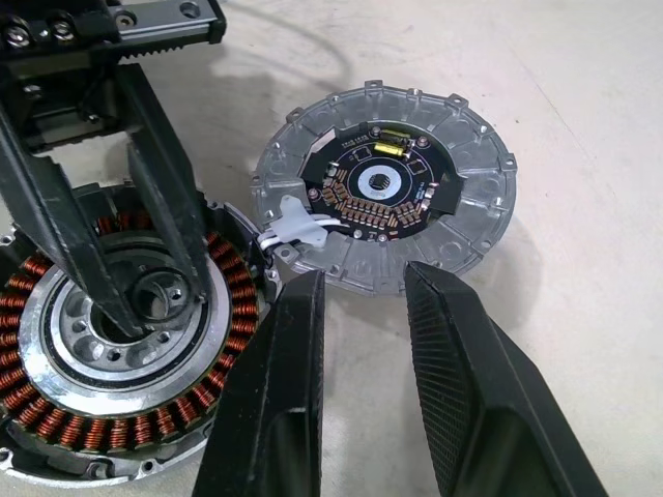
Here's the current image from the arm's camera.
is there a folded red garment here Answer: no
